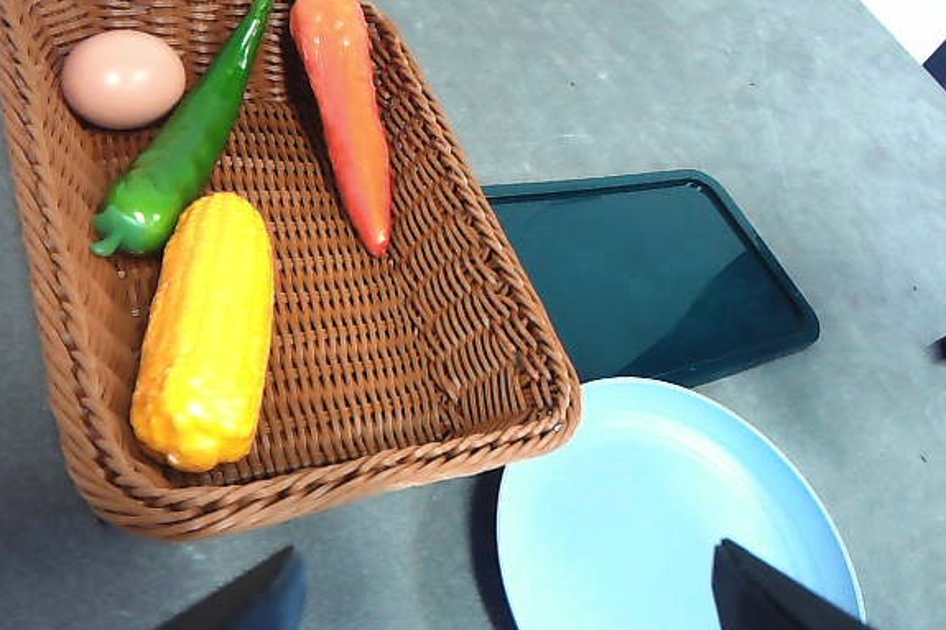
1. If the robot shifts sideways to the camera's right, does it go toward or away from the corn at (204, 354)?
away from
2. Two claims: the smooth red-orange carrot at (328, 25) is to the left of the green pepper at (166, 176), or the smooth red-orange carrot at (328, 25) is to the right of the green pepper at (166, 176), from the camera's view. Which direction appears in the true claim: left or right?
right
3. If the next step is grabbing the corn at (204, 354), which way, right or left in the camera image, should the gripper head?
left
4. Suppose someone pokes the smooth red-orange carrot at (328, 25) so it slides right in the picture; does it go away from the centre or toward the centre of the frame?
toward the centre
